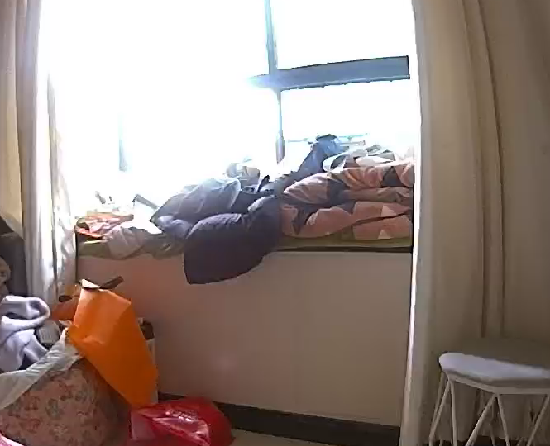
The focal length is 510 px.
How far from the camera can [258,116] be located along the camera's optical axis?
2.456m

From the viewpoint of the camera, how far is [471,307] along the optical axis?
1289mm

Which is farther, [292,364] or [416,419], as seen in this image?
[292,364]

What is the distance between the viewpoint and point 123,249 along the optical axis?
6.265ft

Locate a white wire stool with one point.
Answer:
(501,423)

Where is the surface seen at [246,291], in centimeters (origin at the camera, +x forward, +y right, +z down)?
(169.6, -9.7, 22.9)

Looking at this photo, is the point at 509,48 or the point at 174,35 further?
the point at 174,35

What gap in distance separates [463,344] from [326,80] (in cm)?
150.2

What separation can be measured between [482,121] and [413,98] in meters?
0.201

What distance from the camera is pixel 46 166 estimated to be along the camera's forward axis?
1928mm

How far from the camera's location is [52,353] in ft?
4.837

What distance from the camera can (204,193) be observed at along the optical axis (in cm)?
184.0

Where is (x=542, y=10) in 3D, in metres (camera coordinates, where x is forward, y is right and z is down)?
(1.205, 0.750, -0.639)

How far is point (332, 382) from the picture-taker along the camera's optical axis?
1587 mm

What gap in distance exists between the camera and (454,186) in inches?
49.42

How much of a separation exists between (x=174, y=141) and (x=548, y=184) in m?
1.857

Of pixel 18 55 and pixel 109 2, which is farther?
pixel 109 2

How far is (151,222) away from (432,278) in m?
1.172
